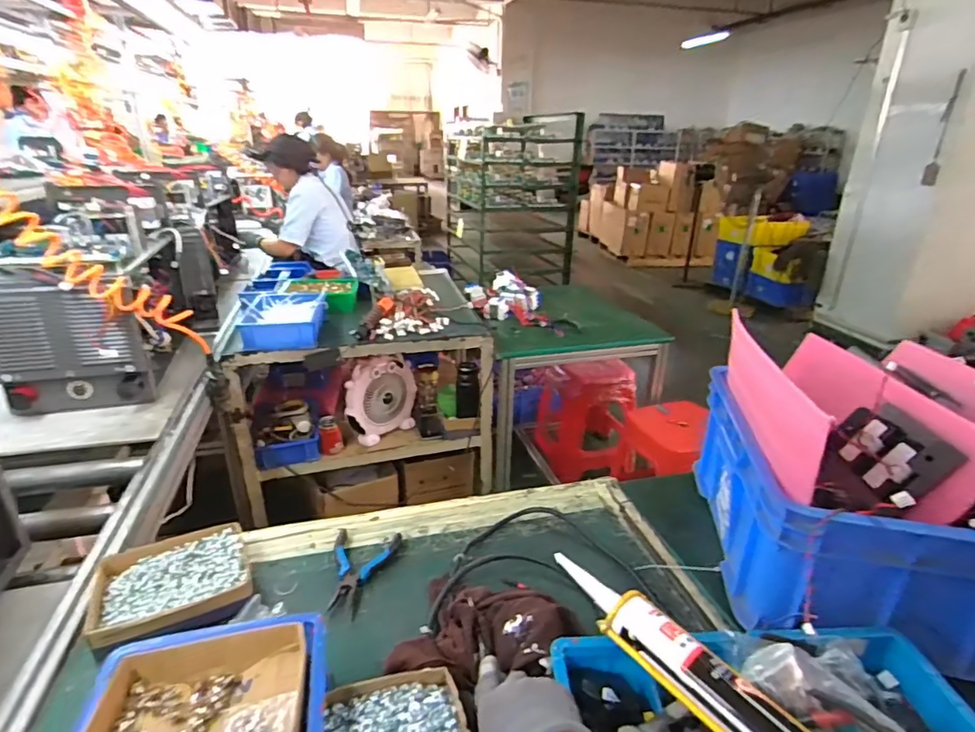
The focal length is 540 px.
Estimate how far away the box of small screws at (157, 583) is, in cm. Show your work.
Edge pixels: (84, 621), (251, 569)
Real size across the line of sight ≈ 22.9 cm
Size in the image = √((251 - 84)² + (621 - 569)²) = 175 px
Depth = focal length × real size / size in the image = 540 × 22.9 / 175 = 70.7 cm
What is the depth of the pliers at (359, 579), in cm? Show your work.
Edge pixels: (340, 530), (330, 613)
Real size across the line of sight ≈ 11.5 cm
Size in the image = √((340 - 330)² + (613 - 530)²) = 84 px
Depth = focal length × real size / size in the image = 540 × 11.5 / 84 = 73.9 cm
